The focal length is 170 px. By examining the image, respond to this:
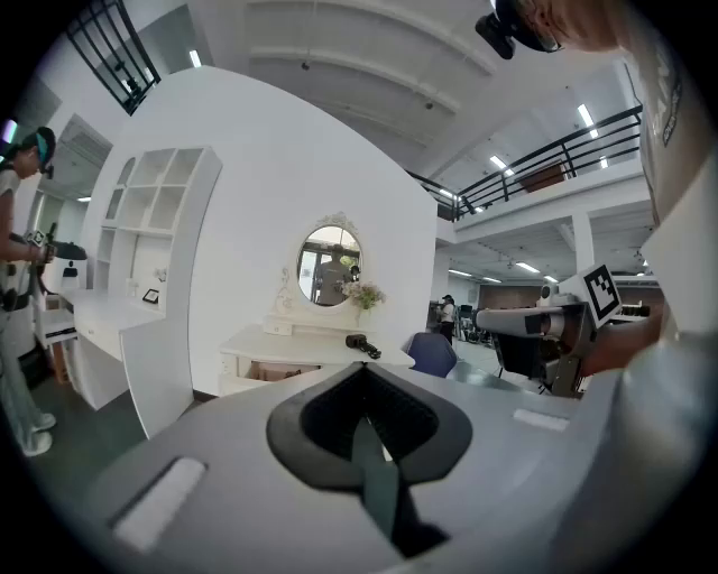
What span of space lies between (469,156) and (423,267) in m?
4.75

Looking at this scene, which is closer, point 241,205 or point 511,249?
point 241,205

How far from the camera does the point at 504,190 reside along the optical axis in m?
2.19

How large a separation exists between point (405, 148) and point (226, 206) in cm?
465.9

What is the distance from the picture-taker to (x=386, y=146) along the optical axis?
3617 mm

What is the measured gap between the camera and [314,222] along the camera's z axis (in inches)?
42.61

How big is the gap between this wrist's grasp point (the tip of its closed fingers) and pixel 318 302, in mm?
1064

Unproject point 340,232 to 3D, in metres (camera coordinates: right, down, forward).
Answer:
(-0.139, -0.367, 1.161)

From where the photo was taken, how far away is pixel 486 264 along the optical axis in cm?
429.9

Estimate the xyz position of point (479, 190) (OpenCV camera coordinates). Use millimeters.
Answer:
(2507, -1990, 2851)

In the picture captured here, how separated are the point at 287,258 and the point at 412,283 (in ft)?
3.14

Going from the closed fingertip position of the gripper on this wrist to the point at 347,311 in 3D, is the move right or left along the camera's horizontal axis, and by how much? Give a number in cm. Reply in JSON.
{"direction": "left", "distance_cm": 9.7}

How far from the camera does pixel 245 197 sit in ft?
3.20

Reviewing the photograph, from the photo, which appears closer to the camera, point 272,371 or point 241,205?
point 272,371

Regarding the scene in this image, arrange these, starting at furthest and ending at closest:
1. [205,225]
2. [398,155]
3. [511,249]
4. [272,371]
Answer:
[398,155], [511,249], [205,225], [272,371]

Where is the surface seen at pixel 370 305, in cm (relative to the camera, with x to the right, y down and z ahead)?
(6.9, 13.8, 109.9)

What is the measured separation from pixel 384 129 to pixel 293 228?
4.36 m

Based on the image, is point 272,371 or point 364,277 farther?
point 364,277

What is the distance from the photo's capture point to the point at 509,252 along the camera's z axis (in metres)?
3.42

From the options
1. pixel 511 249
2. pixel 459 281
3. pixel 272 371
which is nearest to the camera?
pixel 272 371

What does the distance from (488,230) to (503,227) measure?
0.30 m

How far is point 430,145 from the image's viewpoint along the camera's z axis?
3630 millimetres

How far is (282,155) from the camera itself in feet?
3.34

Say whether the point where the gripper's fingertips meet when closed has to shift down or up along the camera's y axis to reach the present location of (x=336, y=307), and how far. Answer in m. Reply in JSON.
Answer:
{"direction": "down", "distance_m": 0.105}

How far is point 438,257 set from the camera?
4.54 metres

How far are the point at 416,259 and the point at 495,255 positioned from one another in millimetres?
3832

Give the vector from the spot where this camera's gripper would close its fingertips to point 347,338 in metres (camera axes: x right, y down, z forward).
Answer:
(-0.083, 0.258, 0.844)
